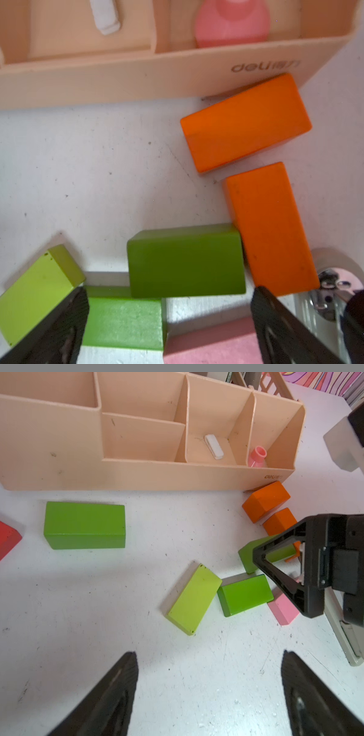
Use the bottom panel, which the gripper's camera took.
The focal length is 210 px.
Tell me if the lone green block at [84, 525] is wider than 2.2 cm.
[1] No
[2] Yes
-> [2] Yes
